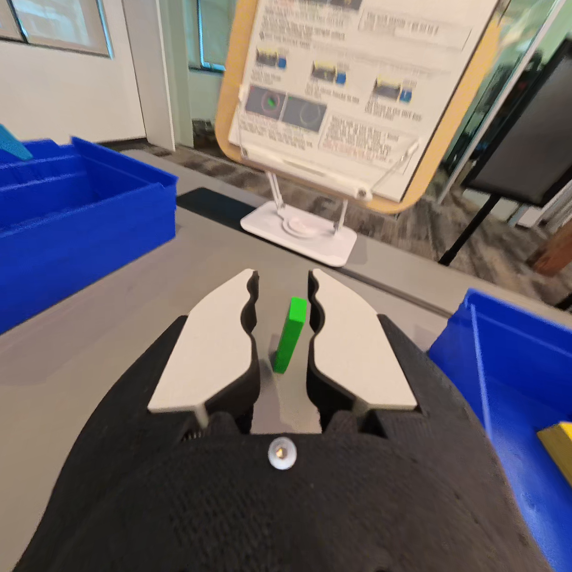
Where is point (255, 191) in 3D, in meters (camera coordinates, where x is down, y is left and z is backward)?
(-0.977, 0.319, -2.487)

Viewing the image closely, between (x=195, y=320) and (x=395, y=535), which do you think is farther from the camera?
(x=195, y=320)

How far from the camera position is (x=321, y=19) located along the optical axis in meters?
0.31

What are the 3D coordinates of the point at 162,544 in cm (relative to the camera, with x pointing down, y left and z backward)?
(4.2, 2.0, -3.9)

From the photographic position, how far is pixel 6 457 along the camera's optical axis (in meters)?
0.18

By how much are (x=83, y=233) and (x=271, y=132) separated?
285mm

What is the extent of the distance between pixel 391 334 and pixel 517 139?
84.0 cm

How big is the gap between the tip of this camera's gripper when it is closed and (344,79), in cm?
33.2

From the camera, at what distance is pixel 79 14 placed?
6.879ft

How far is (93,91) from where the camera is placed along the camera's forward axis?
2335 mm

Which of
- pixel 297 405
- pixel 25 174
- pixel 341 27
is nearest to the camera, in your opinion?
pixel 297 405

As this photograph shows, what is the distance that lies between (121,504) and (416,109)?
0.42 m

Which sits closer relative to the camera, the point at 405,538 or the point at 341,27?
the point at 405,538

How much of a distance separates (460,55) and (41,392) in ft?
1.83

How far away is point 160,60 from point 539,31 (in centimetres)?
369.3

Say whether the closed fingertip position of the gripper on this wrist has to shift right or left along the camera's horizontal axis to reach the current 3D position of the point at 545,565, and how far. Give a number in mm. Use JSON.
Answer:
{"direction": "right", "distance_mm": 45}

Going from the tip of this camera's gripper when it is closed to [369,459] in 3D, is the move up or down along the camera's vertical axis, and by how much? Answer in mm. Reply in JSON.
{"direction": "down", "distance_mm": 42}

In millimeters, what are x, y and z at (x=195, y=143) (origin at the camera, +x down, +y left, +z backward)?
(-2006, 1275, -3384)

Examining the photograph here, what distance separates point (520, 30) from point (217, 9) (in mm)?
3685

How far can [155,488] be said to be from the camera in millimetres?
45

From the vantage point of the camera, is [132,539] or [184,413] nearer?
[132,539]

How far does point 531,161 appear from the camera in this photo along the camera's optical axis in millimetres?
625

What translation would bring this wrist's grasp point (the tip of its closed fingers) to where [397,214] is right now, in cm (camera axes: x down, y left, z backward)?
(-79.6, -125.1, -254.2)

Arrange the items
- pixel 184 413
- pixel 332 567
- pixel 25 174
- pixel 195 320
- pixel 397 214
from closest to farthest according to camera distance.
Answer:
pixel 332 567 → pixel 184 413 → pixel 195 320 → pixel 25 174 → pixel 397 214

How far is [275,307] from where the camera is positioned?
1.114 ft

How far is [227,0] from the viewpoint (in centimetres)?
340.7

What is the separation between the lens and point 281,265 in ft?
1.35
